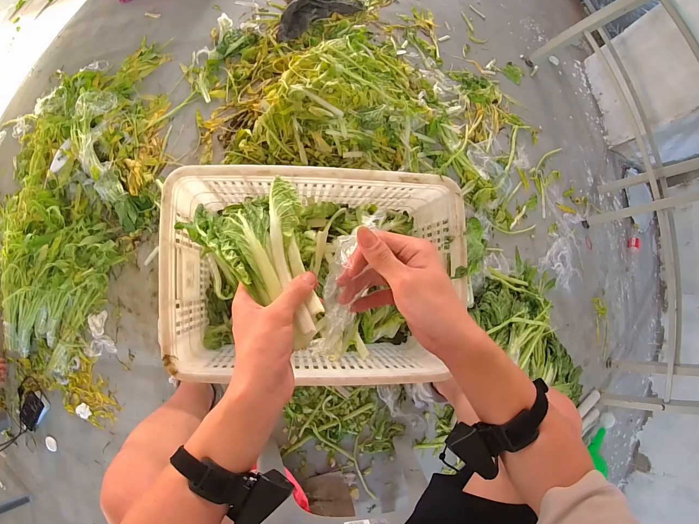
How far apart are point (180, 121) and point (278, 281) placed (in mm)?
757

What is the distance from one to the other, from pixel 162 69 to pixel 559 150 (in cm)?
141.5

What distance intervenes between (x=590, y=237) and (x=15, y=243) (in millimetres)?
1866

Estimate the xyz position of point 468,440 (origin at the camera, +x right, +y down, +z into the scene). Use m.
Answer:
(0.121, 0.170, 0.278)

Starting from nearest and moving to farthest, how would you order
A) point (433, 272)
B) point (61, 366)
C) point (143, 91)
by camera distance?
point (433, 272) → point (61, 366) → point (143, 91)

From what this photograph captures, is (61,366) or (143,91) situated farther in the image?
(143,91)

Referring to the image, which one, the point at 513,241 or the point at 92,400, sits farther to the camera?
the point at 513,241

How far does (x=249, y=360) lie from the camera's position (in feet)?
0.88

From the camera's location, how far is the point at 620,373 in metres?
1.00

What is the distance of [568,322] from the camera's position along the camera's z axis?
3.205 feet

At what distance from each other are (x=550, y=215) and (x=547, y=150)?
0.820 feet

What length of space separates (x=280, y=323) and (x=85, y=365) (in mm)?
815

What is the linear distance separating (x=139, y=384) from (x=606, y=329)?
5.305 ft

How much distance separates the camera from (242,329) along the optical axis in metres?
0.29

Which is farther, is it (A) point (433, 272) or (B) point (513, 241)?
(B) point (513, 241)

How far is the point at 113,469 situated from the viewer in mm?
258

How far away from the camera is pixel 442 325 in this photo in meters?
0.28

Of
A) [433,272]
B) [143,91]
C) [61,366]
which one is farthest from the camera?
[143,91]

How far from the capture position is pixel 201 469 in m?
0.22

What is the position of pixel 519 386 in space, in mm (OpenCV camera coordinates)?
(164, 113, 271)

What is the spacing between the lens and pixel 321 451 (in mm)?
787

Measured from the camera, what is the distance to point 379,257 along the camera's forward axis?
0.30m

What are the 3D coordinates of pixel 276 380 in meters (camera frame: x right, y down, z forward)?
(-0.063, 0.103, 0.275)
